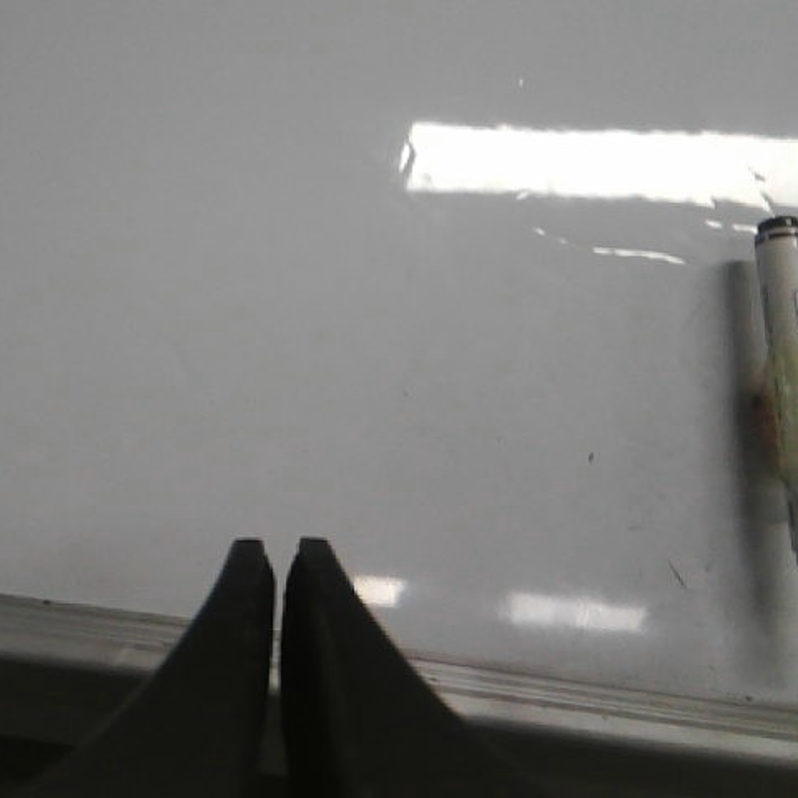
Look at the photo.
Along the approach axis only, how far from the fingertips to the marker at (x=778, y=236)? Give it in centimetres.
approximately 16.9cm
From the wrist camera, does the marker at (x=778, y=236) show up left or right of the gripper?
right
